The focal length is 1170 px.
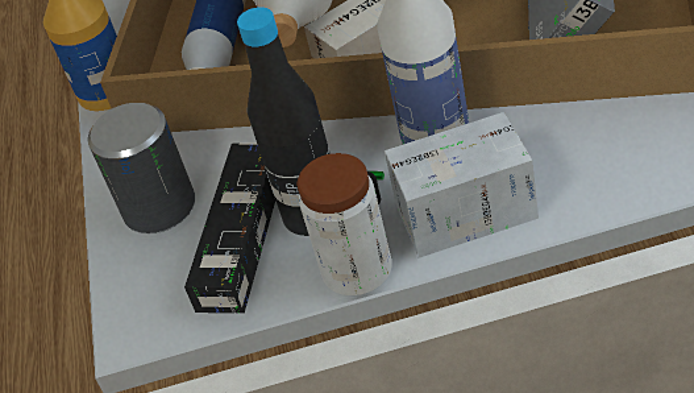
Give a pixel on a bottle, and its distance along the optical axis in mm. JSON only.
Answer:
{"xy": [420, 53], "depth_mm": 1024}

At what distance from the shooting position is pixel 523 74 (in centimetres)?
112.9

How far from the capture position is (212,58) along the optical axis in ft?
4.051

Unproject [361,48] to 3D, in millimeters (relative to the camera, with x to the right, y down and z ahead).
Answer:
(15, -155, 1222)

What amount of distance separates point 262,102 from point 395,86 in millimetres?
143

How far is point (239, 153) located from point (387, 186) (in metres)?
0.147

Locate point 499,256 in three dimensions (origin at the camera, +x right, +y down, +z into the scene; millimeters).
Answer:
(134, 52, 1029)

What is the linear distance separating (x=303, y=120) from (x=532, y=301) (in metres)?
0.361

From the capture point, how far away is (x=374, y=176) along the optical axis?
1.088 m

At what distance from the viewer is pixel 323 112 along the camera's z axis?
3.901 ft

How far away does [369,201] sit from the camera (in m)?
0.962

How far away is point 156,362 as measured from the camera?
102.3 cm

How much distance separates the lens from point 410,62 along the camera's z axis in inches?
40.64

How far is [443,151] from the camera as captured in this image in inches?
40.37
